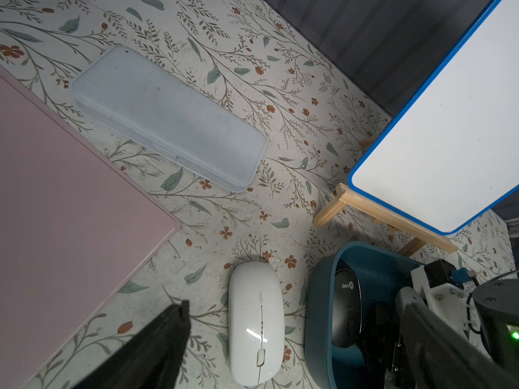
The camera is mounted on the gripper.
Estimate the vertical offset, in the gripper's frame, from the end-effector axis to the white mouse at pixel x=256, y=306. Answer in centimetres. Down by 12.2 centimetres
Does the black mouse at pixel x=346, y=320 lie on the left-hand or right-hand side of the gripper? Right
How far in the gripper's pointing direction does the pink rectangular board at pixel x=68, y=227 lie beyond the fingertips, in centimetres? 10.6 centimetres
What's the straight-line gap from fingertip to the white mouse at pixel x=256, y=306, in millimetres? 159 millimetres
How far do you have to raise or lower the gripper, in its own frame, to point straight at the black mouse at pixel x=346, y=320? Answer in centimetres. Down by 18.1 centimetres
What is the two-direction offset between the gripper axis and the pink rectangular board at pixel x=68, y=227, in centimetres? Left by 20.3 centimetres, down by 3.6 centimetres
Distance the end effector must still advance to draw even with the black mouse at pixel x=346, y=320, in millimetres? 120 millimetres
